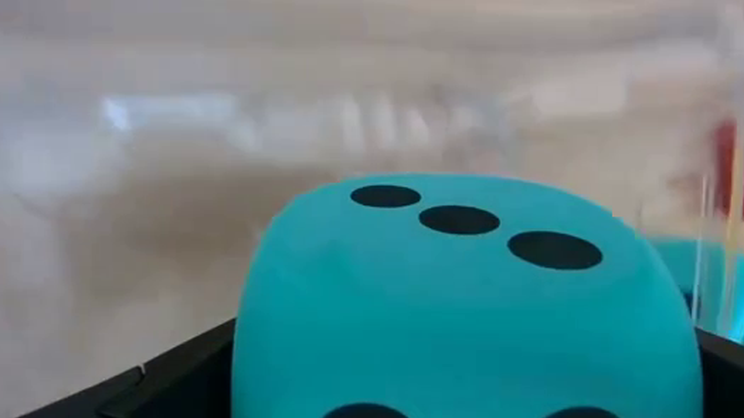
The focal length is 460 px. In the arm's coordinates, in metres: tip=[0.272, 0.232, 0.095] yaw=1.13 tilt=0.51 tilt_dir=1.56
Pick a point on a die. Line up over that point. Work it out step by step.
Die: at (466, 364)
Going straight down, the gripper lands at: (453, 329)
Error right in the image ≈ -0.022 m (as if seen from straight overhead; perspective puts the point's pixel right of the landing spot)
Error up in the image ≈ 0.009 m (as if seen from straight overhead; perspective puts the point's pixel below the landing spot)
Image right, in the arm's axes = (cos(yaw), sin(yaw)) = (cos(1.13), sin(1.13)) = (0.427, 0.904)
Image up, in the arm's axes = (-sin(yaw), cos(yaw)) = (-0.904, 0.427)
Move = error right × image right + error up × image up = -0.022 × (0.427, 0.904) + 0.009 × (-0.904, 0.427) = (-0.018, -0.016) m
New position = tip + move = (0.272, 0.232) + (-0.018, -0.016) = (0.254, 0.216) m
Length of the move = √((-0.018)² + (-0.016)²) = 0.024 m
Lined up before moving (within 0.02 m)? 0.024 ≥ 0.02, so no
